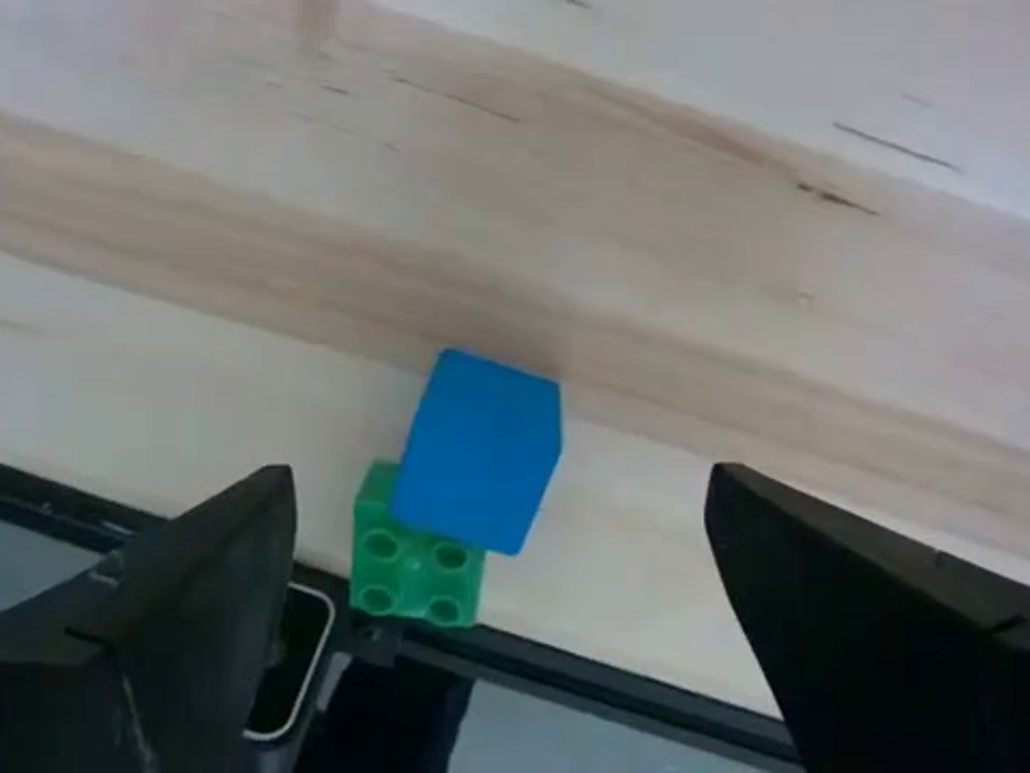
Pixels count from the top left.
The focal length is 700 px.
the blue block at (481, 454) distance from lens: 14 centimeters
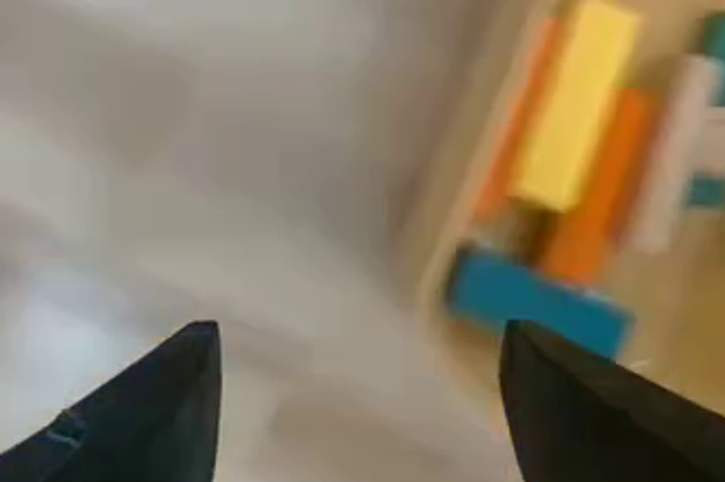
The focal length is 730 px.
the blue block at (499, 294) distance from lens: 25 centimeters
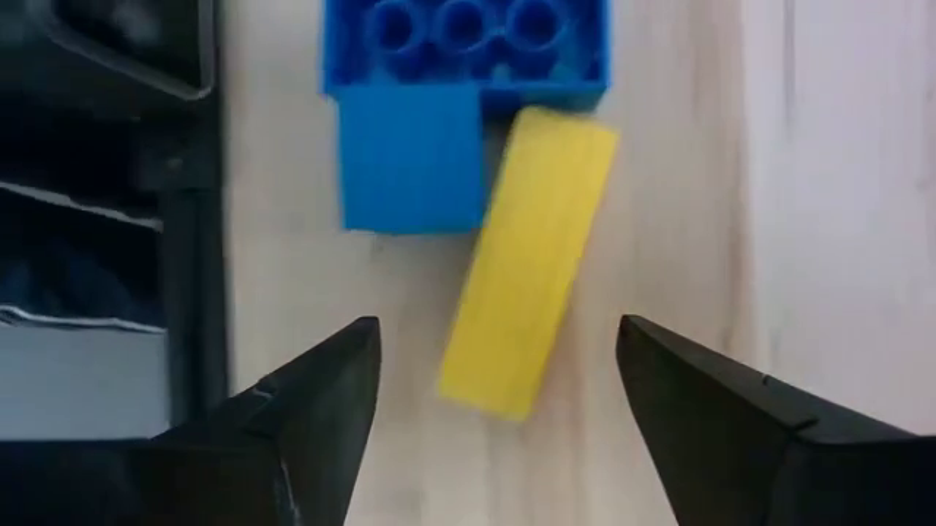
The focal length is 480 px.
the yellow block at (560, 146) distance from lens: 11 centimeters
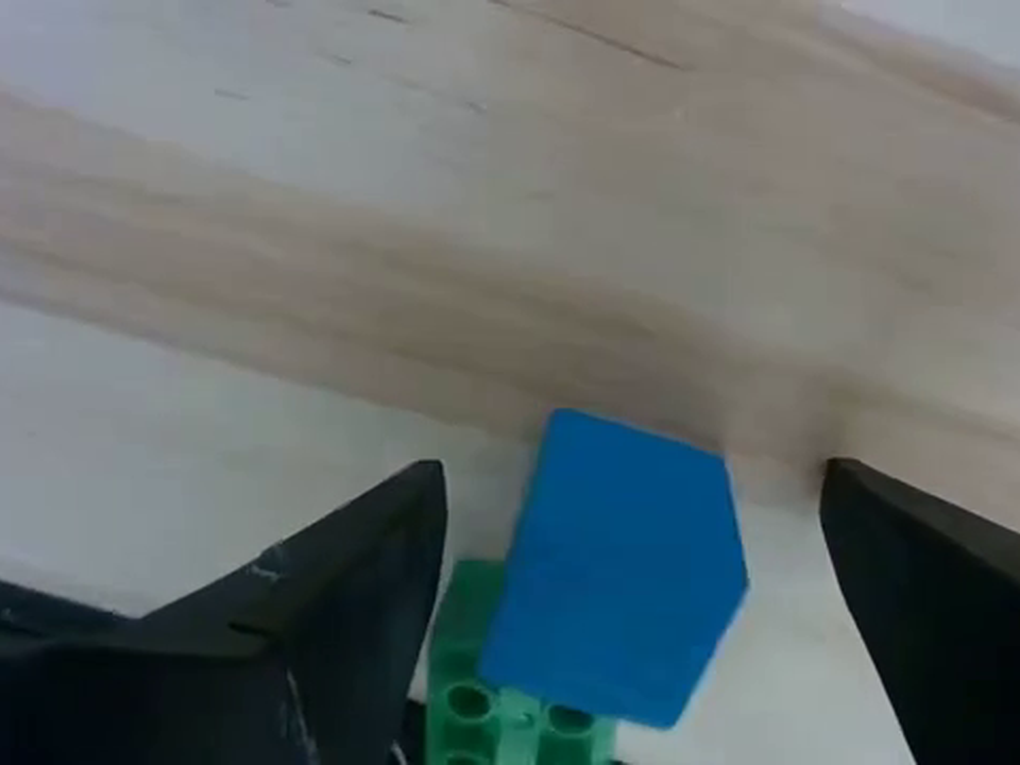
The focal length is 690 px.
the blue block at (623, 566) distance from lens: 9 centimeters
